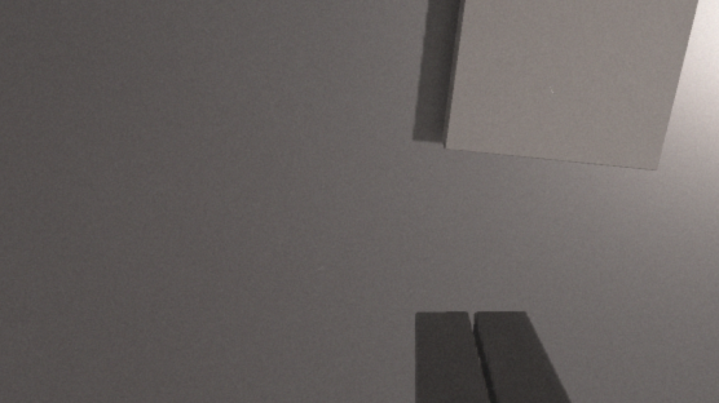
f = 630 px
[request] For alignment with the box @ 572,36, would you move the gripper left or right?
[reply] It's right for the box @ 572,36.
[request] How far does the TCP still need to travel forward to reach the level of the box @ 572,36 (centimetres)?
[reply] Estimated 24.4 centimetres.
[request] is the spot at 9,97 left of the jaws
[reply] yes
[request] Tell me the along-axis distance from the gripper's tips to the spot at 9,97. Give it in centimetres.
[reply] Roughly 27.8 centimetres.
